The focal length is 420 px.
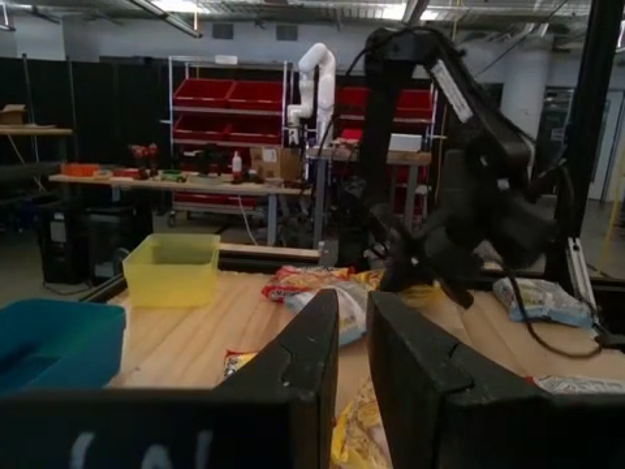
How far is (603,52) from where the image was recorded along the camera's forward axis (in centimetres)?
64.8

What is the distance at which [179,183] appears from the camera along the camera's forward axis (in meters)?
3.06

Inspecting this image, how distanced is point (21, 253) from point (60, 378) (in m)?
3.88

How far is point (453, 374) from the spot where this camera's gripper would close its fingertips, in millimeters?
47

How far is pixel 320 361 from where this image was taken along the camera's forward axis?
67 mm

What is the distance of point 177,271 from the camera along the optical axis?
1.978 feet

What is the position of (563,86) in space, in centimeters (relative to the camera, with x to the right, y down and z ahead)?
(287.8, -169.6, 476.1)

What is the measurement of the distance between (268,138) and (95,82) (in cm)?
176.3

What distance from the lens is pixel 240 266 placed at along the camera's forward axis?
801 millimetres

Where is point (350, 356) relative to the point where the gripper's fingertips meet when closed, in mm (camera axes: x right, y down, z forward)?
(34, 127, 398)

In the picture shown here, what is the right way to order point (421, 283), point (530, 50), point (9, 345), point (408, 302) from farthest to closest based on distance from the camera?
point (530, 50)
point (408, 302)
point (421, 283)
point (9, 345)

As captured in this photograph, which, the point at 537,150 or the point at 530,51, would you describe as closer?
the point at 537,150

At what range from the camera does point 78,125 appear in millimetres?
4168

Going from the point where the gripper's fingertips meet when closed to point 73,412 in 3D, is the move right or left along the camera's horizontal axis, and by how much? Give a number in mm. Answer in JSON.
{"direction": "left", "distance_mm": 32}

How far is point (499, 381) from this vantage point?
60 mm

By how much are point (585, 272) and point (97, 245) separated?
10.002 feet

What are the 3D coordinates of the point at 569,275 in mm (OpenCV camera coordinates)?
(448, 72, 720)

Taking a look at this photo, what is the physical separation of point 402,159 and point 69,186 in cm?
266.9

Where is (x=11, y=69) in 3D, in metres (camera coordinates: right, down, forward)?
(-2.907, -1.589, 4.103)

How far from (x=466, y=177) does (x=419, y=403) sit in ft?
1.64

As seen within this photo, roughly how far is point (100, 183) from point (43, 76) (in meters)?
1.87

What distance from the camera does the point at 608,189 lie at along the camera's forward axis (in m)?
4.64

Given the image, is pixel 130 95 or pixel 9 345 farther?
pixel 130 95

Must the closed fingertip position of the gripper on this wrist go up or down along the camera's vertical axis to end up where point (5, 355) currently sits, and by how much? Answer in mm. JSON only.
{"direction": "down", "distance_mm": 107}

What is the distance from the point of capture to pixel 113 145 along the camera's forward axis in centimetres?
422.7

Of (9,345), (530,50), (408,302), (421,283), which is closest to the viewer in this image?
(9,345)

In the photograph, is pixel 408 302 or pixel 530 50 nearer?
pixel 408 302
